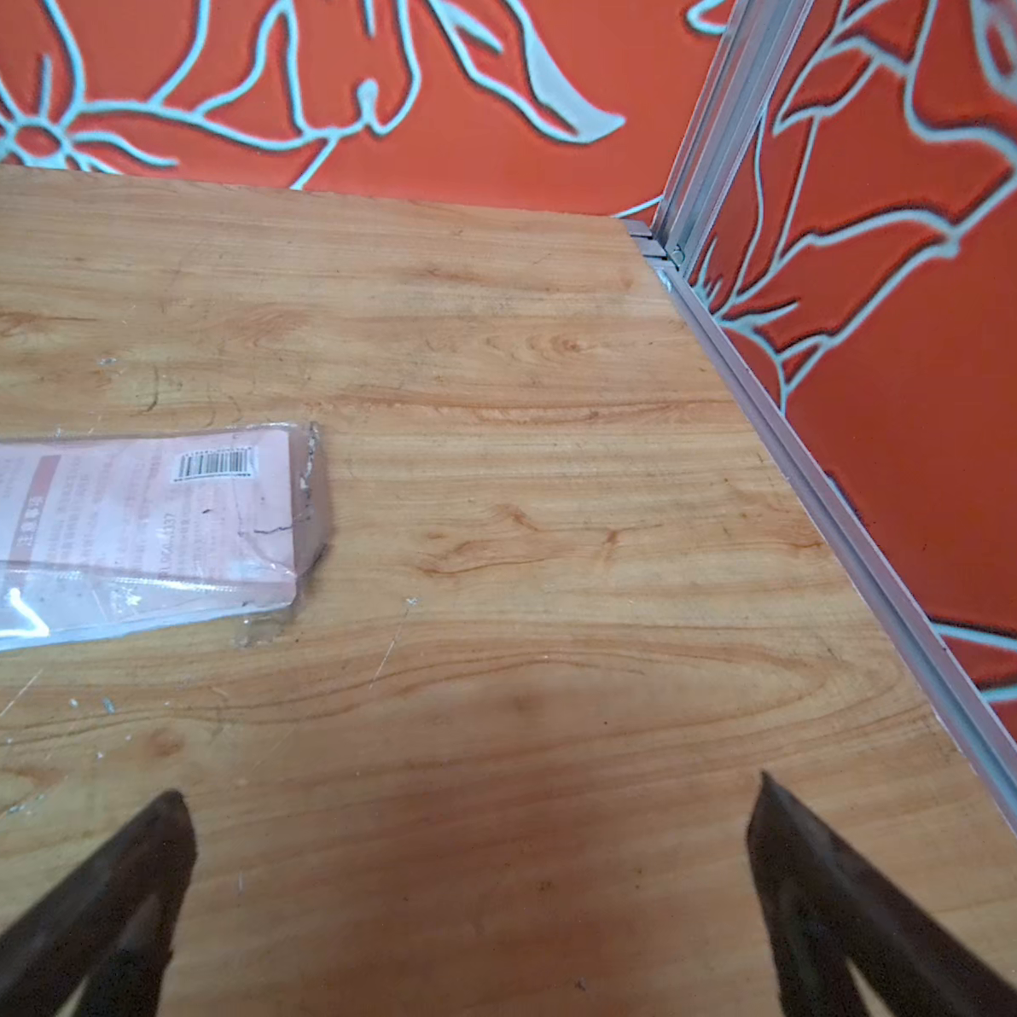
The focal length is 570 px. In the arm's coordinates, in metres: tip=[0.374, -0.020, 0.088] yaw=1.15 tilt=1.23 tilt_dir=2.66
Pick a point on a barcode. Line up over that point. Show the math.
Barcode: at (203, 464)
Spot straight below the gripper: (429, 911)
Gap right in the image ≈ -0.095 m
Gap up in the image ≈ 0.129 m
Image right, in the arm's axes = (cos(yaw), sin(yaw)) = (cos(1.15), sin(1.15)) = (0.408, 0.913)
Image up, in the arm's axes = (-sin(yaw), cos(yaw)) = (-0.913, 0.408)
Move = gap right * image right + gap up * image up = -0.095 * (0.408, 0.913) + 0.129 * (-0.913, 0.408) = (-0.157, -0.034) m
New position = tip + move = (0.374, -0.020) + (-0.157, -0.034) = (0.217, -0.054) m
Distance to move = sqrt((-0.157)^2 + (-0.034)^2) = 0.161 m
Lined up already (within 0.02 m)? 0.161 >= 0.02, so no
